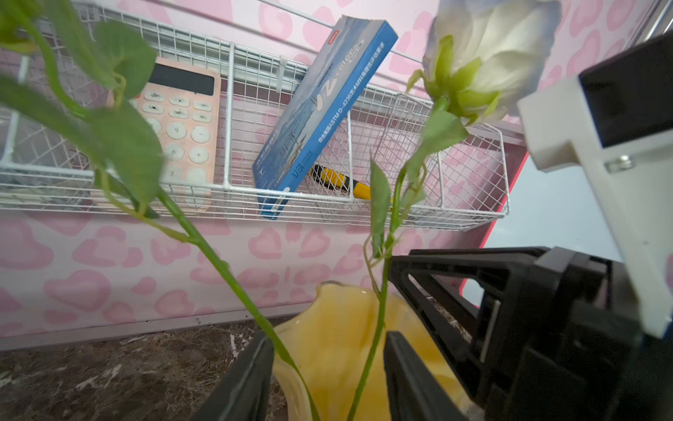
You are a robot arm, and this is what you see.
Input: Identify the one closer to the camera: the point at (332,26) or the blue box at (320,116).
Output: the blue box at (320,116)
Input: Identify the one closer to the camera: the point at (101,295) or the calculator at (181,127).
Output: the calculator at (181,127)
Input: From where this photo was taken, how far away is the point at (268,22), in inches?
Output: The depth is 10.7 inches.
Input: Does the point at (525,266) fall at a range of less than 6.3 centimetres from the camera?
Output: No.
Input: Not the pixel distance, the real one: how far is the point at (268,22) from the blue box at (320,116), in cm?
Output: About 16.1 centimetres, straight-line.
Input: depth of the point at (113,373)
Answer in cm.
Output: 31.5 centimetres.
